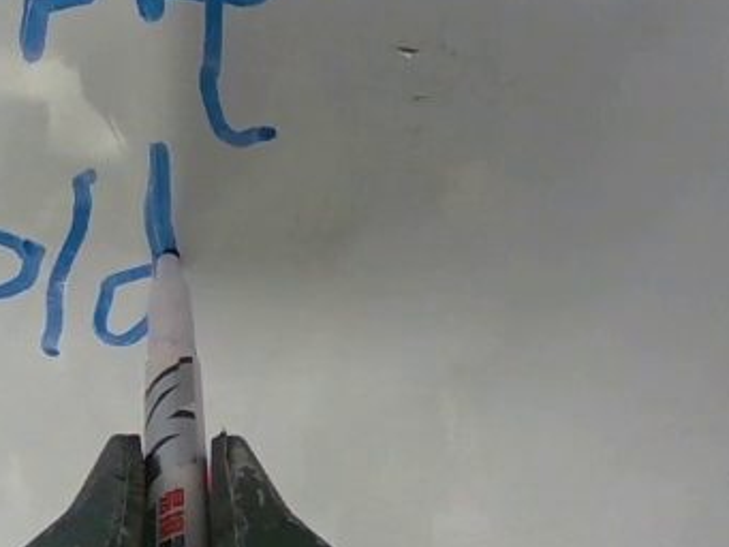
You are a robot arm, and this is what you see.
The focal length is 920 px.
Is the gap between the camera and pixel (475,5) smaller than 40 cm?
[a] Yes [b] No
a
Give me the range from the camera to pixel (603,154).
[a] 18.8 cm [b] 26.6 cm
a
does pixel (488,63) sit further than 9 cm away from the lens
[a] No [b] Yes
b
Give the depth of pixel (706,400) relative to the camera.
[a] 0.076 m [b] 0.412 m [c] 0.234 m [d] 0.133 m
c
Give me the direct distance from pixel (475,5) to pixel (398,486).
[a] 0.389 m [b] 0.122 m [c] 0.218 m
b
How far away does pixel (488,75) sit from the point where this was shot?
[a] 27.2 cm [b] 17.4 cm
b
